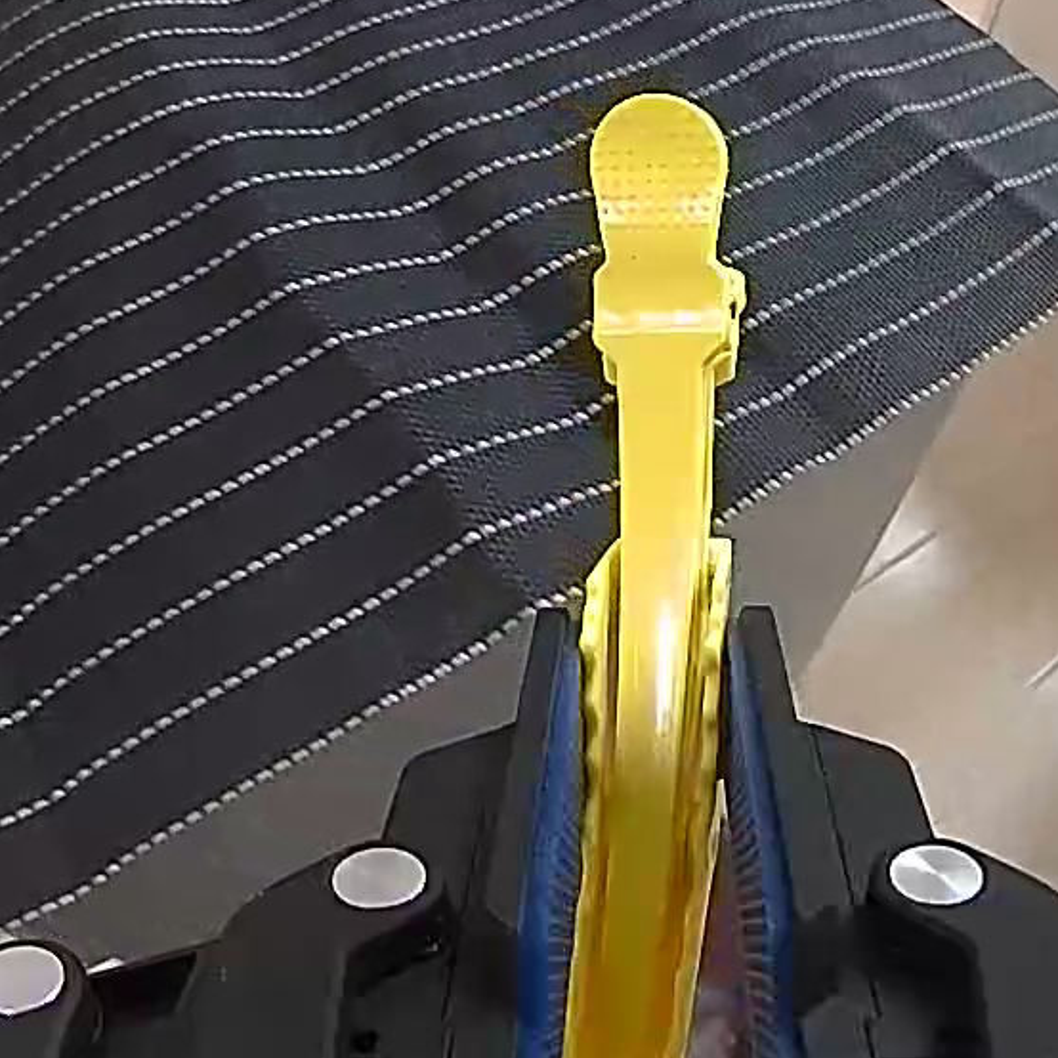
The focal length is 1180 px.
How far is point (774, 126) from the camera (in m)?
0.35
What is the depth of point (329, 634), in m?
0.23
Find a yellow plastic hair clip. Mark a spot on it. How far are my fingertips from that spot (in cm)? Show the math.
Where the fingertips would meet: pixel (652, 671), depth: about 13.1 cm
Yellow plastic hair clip: pixel (650, 522), depth: about 12.3 cm
Forward = object depth - fingertip depth = 12.3 - 13.1 = -0.8 cm
Right of the fingertips: about 0.0 cm
Down from the fingertips: about -1.8 cm
Distance = sqrt(forward^2 + right^2 + down^2) = sqrt((-0.8)^2 + 0.0^2 + (-1.8)^2) = 2.0 cm
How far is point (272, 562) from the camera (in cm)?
23.4
